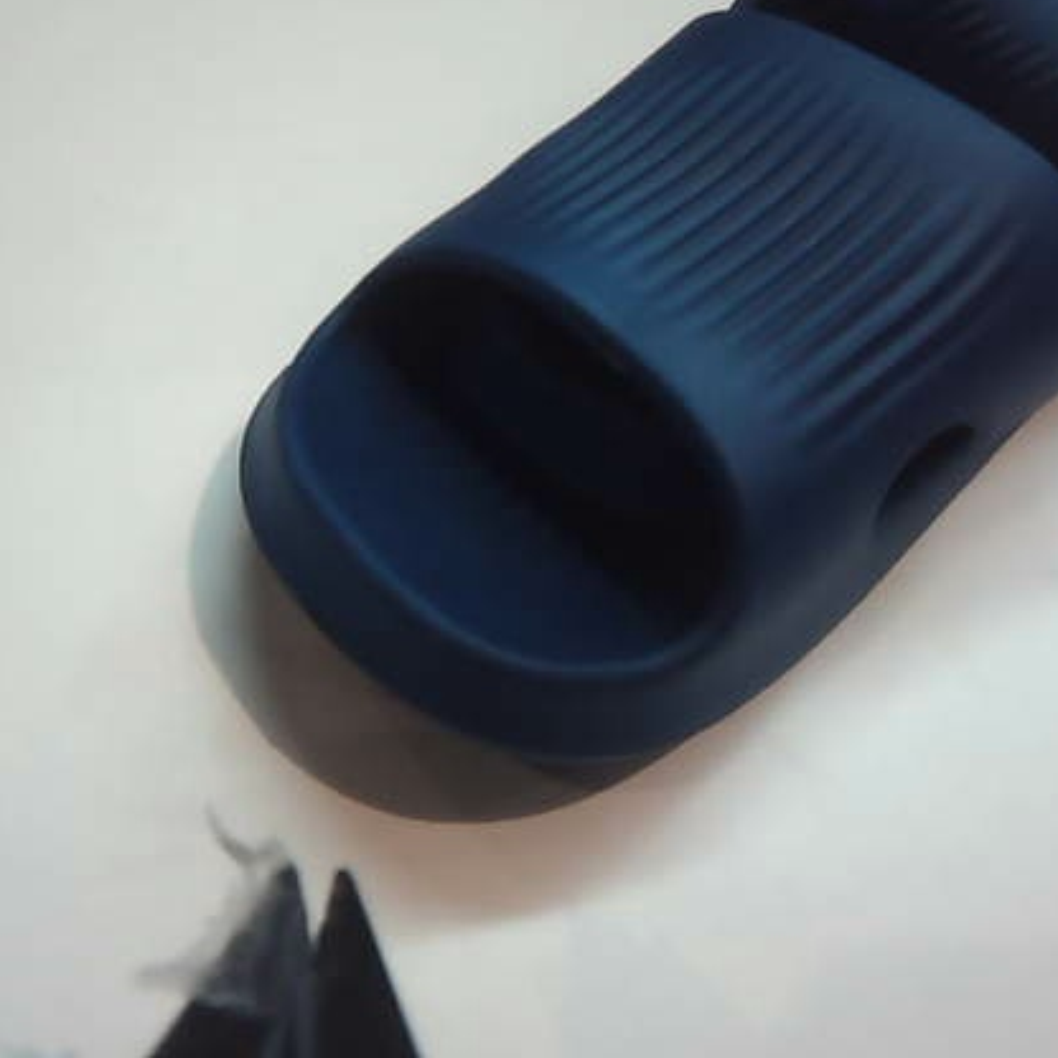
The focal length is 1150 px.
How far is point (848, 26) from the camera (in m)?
0.260
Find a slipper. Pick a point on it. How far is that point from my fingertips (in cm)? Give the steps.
Where the fingertips would meet: at (308, 913), depth ≈ 9.5 cm
Slipper: at (629, 423), depth ≈ 19.9 cm
Ahead = object depth - fingertip depth = 19.9 - 9.5 = 10.4 cm
Right of the fingertips ≈ 4.5 cm
Down from the fingertips ≈ -4.3 cm
Distance = sqrt(ahead^2 + right^2 + down^2) = sqrt(10.4^2 + 4.5^2 + (-4.3)^2) = 12.1 cm
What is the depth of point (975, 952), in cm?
18.5
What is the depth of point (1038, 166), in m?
0.204
